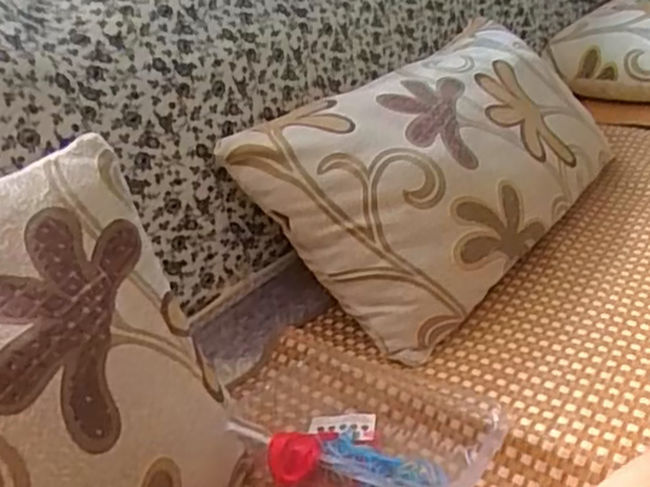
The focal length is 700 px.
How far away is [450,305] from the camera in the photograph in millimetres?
804

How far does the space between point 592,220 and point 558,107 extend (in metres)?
0.21

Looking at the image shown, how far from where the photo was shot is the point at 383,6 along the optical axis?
1.15 metres

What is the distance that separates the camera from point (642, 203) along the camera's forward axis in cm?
101.7

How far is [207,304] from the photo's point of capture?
836 millimetres

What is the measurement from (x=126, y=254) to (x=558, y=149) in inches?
25.71

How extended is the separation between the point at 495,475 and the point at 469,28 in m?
0.82

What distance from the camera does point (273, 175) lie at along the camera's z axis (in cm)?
80.9

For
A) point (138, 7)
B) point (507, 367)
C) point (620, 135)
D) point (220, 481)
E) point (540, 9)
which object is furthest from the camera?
point (540, 9)

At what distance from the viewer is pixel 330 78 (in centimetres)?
100.6

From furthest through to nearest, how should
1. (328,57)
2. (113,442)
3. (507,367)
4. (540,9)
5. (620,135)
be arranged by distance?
1. (540,9)
2. (620,135)
3. (328,57)
4. (507,367)
5. (113,442)

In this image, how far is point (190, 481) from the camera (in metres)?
0.60

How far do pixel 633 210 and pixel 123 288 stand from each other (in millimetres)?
754

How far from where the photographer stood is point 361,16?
3.523 feet

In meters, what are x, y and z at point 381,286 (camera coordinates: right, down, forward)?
(0.066, 0.047, 0.791)

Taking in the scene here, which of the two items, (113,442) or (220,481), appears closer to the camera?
(113,442)

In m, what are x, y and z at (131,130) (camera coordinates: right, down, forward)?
(-0.204, -0.123, 0.777)

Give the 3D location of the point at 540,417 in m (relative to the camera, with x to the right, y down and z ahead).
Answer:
(0.214, 0.171, 0.684)

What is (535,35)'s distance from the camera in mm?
1461

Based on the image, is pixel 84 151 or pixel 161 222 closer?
pixel 84 151

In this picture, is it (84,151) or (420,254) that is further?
(420,254)

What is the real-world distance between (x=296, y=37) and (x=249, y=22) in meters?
0.07

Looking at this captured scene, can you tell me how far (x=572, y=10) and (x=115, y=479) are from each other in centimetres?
153.1
